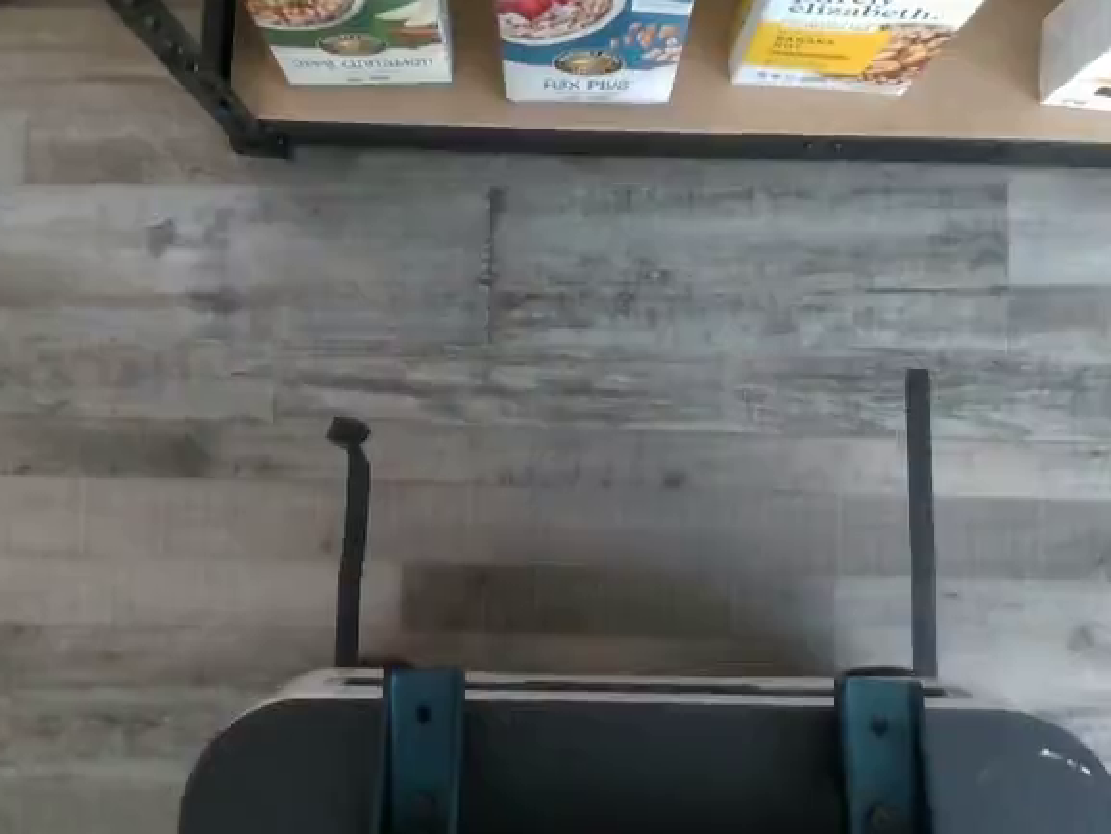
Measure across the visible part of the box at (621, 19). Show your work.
Real span ~ 12.2 cm
Edges: (498, 19), (689, 19)
Apparent span = 689 - 498 = 191 px
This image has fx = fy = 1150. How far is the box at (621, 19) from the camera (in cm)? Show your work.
Depth = focal length * real span / apparent span = 1150 * 12.2 / 191 = 73.5 cm
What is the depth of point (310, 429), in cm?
96.9
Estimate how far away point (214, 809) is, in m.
0.62
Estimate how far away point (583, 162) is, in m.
0.97
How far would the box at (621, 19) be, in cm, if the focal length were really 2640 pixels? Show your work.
Depth = focal length * real span / apparent span = 2640 * 12.2 / 191 = 168.6 cm
